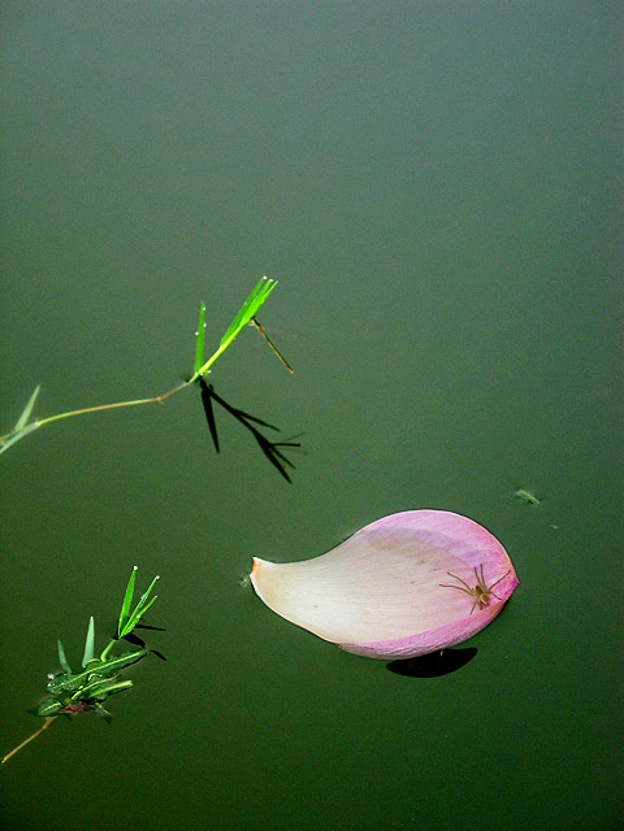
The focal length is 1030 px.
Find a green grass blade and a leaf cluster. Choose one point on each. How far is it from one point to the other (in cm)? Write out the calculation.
Green grass blade: pixel (199, 339), depth: about 42.3 cm
Leaf cluster: pixel (95, 668), depth: about 38.9 cm
Gap in the image plane: about 13.2 cm
Depth gap = 42.3 - 38.9 = 3.4 cm
Total distance = sqrt(gap in the image plane^2 + depth gap^2) = sqrt(13.2^2 + 3.4^2) = 13.6 cm
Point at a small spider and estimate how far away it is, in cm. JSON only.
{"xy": [477, 588], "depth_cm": 40.7}
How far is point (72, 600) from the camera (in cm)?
40.9
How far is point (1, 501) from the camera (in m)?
0.420
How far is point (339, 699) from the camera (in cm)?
40.0
